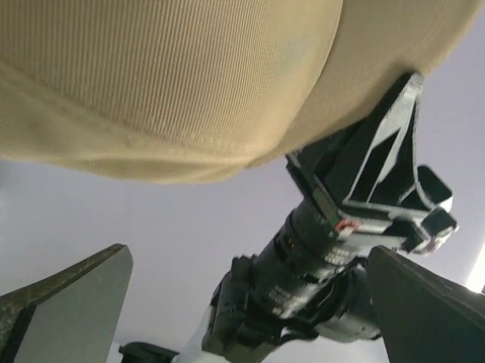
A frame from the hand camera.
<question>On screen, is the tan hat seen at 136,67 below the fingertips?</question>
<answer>no</answer>
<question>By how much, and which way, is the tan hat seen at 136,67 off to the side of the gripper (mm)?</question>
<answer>30 millimeters left</answer>
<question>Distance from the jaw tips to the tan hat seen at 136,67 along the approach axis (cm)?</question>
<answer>around 1.9 centimeters</answer>
